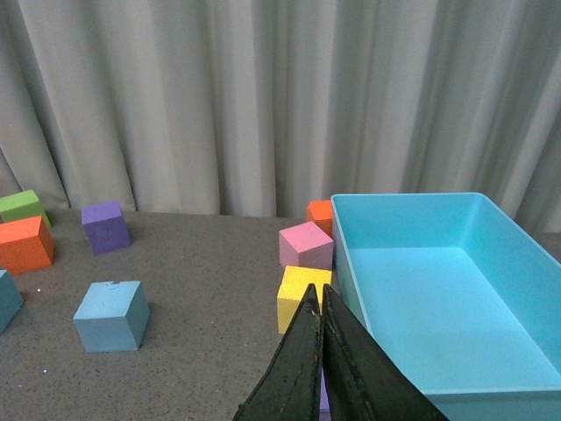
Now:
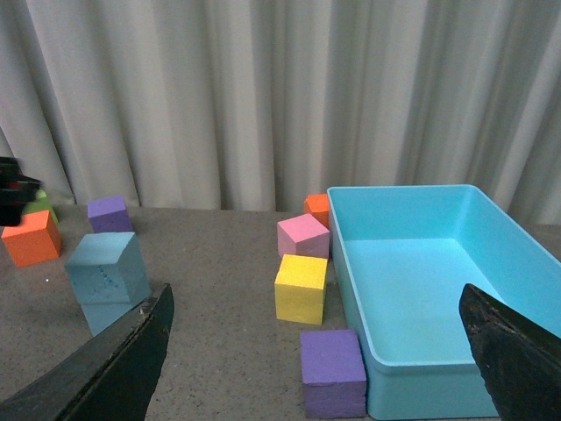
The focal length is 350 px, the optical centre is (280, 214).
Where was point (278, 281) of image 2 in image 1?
[280, 296]
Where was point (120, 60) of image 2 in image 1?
[116, 60]
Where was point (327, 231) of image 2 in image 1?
[331, 241]
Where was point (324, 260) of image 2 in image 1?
[328, 272]
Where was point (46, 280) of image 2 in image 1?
[38, 290]
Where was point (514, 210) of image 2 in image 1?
[521, 217]
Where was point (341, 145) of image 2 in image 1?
[344, 149]
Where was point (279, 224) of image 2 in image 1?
[281, 232]
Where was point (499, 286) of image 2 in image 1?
[509, 299]
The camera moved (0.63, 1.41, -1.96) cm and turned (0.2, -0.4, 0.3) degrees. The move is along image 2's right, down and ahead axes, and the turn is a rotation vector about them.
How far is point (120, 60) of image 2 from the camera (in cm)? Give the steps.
Match in image 1: (116, 60)
Lens distortion: small
Corrected for the turn = (116, 60) rotated by (-0.2, 0.4, -0.3) degrees = (118, 63)
Parallax in y = 63 - 60 = 3 px, too small to triangulate
Depth ≈ 59.2 cm
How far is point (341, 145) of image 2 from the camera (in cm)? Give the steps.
Match in image 1: (344, 149)
Lens distortion: small
Corrected for the turn = (344, 149) rotated by (-0.2, 0.4, -0.3) degrees = (346, 150)
Parallax in x = 346 - 341 = 5 px, too small to triangulate
Depth ≈ 68.0 cm
